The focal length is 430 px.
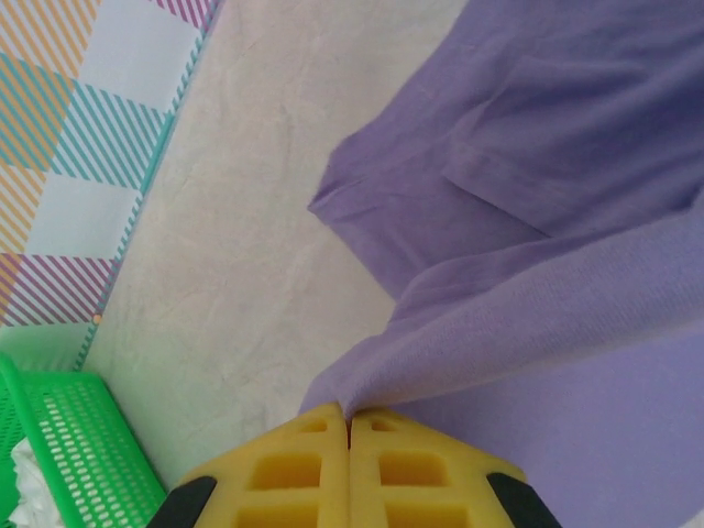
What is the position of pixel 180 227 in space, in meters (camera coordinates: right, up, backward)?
(-0.155, 0.036, -0.406)

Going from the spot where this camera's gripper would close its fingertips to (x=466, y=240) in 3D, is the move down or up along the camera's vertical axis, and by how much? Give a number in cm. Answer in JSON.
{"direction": "up", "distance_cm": 5.0}

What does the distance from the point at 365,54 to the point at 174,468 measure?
1.297ft

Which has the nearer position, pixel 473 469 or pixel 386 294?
pixel 473 469

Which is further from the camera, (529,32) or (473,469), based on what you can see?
(529,32)

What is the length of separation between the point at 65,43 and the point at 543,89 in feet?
1.20

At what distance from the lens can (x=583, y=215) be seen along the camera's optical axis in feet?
0.75

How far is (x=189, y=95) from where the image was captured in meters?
0.40

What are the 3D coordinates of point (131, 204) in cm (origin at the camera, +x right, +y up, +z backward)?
(-23.2, 6.7, -46.5)

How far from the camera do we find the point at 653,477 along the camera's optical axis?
185mm

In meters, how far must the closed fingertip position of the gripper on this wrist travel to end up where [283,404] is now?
0.26

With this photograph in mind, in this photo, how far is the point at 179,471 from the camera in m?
0.40

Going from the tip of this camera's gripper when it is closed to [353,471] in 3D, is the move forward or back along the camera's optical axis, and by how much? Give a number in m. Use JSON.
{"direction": "back", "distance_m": 0.029}

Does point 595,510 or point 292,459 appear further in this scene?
point 595,510

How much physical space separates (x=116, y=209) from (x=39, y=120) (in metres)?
0.11

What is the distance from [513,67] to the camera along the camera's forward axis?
249 millimetres

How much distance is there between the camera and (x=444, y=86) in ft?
0.89

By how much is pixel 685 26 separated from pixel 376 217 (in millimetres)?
186

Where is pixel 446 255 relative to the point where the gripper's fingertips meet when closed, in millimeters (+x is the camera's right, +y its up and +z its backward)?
(61, 41, -175)

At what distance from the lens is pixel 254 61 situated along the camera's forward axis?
0.36m

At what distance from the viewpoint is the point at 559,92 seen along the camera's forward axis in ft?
0.77

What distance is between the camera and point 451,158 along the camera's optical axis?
0.878 ft

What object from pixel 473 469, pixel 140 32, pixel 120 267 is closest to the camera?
pixel 473 469

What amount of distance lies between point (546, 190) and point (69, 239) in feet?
1.45

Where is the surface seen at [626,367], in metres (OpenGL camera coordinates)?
(0.118, -0.043, -0.180)

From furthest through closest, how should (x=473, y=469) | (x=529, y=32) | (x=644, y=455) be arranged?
(x=529, y=32), (x=644, y=455), (x=473, y=469)

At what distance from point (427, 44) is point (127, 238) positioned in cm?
37.8
